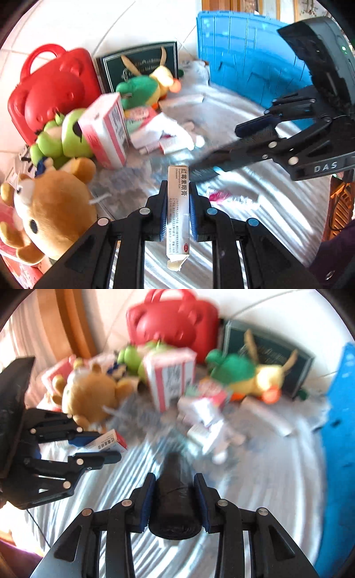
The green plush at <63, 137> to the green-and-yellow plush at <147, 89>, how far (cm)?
around 20.7cm
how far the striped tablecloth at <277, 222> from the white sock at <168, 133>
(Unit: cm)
around 26.6cm
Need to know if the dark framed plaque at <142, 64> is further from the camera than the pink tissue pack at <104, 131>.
yes
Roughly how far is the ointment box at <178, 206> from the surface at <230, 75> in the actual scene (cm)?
around 45.3cm
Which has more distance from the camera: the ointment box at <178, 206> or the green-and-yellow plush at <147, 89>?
the green-and-yellow plush
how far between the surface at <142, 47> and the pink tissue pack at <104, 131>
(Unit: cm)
around 33.7cm
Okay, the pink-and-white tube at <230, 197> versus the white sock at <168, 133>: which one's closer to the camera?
the pink-and-white tube
